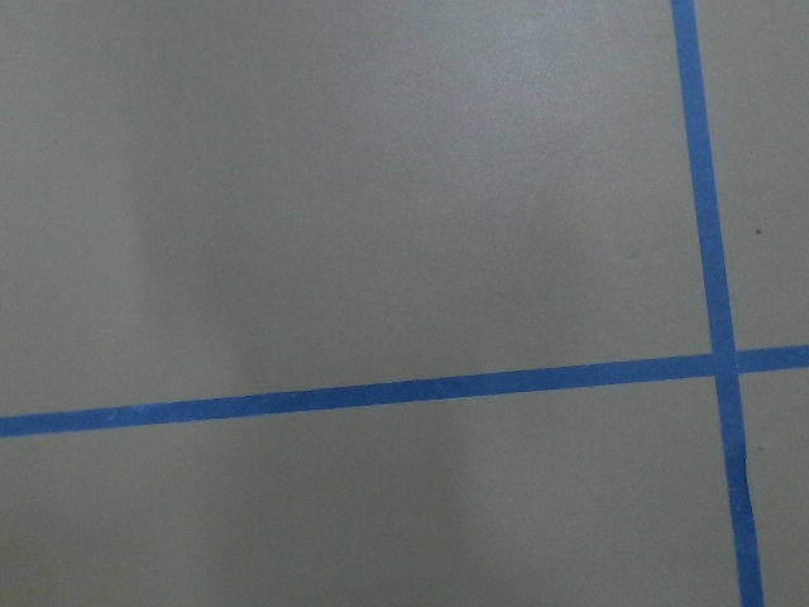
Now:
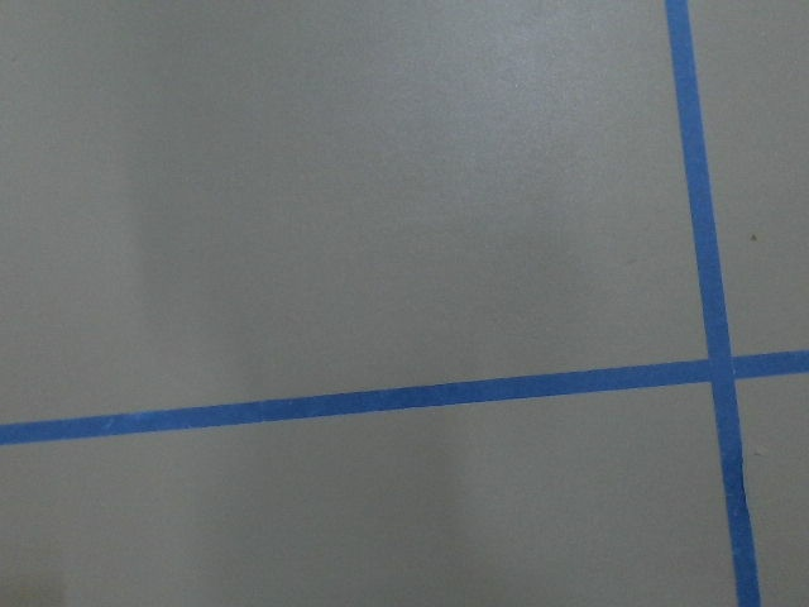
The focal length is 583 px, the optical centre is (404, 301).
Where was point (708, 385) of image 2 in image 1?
[712, 379]
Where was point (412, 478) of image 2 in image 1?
[414, 471]
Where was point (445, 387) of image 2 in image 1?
[448, 380]
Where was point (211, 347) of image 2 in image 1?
[214, 339]
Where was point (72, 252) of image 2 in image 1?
[75, 244]
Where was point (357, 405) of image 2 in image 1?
[359, 398]
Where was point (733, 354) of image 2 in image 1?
[737, 348]
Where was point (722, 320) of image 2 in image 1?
[726, 314]
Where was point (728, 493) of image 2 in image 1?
[731, 488]
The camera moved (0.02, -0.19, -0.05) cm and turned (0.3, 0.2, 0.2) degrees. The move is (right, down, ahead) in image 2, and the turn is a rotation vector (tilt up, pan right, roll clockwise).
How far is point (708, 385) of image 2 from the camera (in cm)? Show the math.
Match in image 1: (712, 379)
Lens distortion: small
With the camera's turn undone = (712, 379) rotated by (-0.3, -0.2, -0.2) degrees = (710, 381)
Disparity in y = 381 - 385 = -4 px, too small to triangulate
Depth by eye ~ 26.2 cm
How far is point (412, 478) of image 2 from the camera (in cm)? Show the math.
Match in image 1: (414, 471)
Lens distortion: small
With the camera's turn undone = (414, 471) rotated by (-0.3, -0.2, -0.2) degrees = (413, 474)
Disparity in y = 474 - 478 = -4 px, too small to triangulate
Depth by eye ~ 27.1 cm
